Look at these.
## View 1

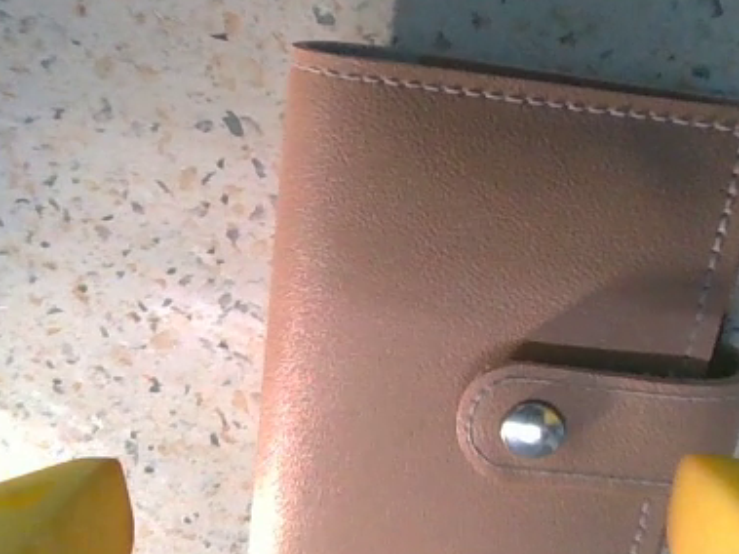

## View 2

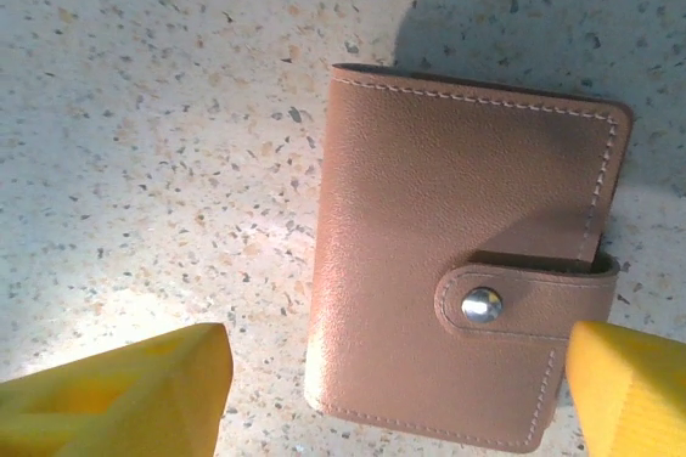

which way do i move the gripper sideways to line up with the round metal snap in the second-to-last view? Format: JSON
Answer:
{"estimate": "right"}
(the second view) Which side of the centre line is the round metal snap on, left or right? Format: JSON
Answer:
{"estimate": "right"}
